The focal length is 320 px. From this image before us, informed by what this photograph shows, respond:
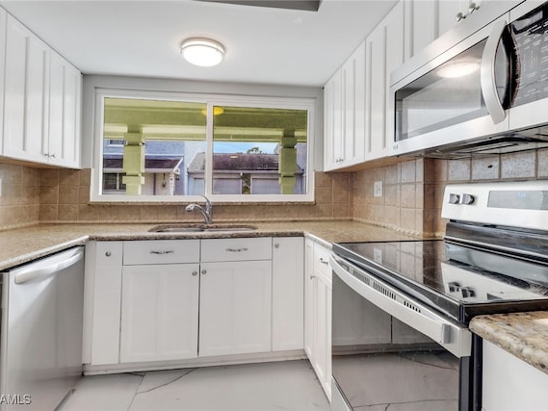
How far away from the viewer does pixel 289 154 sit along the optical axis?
9.24 feet

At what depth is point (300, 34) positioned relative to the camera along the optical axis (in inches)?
71.2

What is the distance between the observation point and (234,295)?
78.2 inches

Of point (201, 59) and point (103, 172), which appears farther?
point (103, 172)

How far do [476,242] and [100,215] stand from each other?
2.49m

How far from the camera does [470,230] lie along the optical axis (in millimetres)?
1287

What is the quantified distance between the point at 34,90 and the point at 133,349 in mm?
1615

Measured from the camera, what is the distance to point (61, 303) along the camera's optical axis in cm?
154

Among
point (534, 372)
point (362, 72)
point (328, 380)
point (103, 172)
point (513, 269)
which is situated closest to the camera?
point (534, 372)

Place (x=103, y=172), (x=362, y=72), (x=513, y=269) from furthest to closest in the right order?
(x=103, y=172) > (x=362, y=72) > (x=513, y=269)

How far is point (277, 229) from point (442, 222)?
0.98 metres

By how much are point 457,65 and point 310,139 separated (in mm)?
1813

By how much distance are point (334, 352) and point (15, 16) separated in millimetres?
2304

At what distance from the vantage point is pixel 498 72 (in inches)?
33.1

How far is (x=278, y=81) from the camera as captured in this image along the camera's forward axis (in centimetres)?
255

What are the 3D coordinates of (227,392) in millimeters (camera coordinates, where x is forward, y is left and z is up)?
(1782, 259, -1047)

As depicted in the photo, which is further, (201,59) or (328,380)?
(201,59)

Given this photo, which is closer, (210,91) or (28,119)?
(28,119)

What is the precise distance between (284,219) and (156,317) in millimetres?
1255

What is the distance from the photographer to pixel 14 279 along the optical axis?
1184mm

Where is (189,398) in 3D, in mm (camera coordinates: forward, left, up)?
(1728, 461, -1048)

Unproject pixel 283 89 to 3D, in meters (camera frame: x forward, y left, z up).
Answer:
(2.67, -0.08, 0.98)

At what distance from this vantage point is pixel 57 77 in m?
2.07
